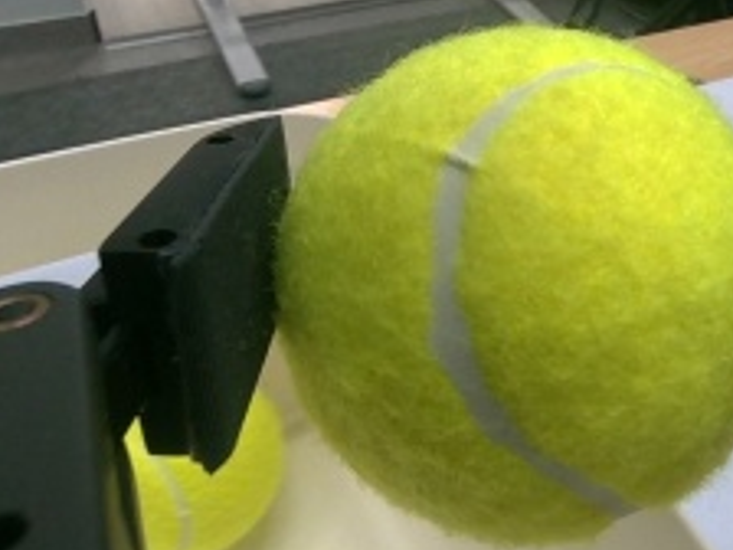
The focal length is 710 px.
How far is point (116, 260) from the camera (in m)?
0.073
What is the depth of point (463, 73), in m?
0.084
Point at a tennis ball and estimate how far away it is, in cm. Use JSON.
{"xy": [531, 283], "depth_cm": 7.5}
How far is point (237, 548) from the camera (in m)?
0.258
